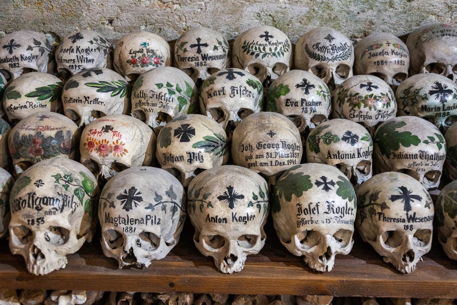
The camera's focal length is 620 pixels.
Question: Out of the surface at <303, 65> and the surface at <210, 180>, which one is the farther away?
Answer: the surface at <303, 65>

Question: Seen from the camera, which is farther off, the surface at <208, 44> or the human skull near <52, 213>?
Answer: The surface at <208, 44>, I'd say.

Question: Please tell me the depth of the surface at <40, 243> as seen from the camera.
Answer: Roughly 37.6 inches from the viewpoint.

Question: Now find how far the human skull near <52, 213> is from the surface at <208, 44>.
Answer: About 19.0 inches.

